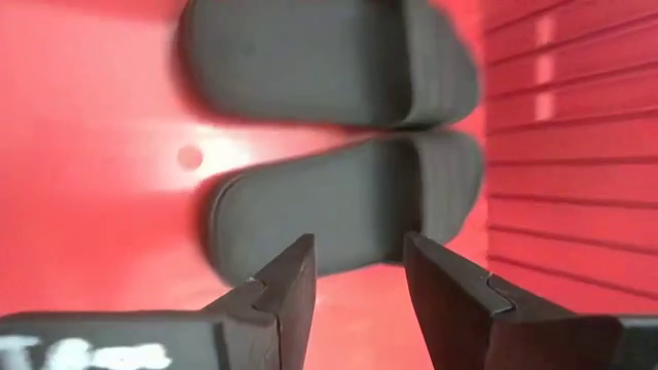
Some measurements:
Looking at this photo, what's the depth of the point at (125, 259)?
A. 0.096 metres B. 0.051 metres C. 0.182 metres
C
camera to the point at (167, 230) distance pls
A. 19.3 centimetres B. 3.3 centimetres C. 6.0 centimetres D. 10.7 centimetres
A
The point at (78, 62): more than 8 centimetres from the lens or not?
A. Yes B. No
A
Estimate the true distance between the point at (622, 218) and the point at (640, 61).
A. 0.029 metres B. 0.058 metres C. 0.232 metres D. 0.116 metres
D
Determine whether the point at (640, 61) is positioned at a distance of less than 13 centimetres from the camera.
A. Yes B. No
B
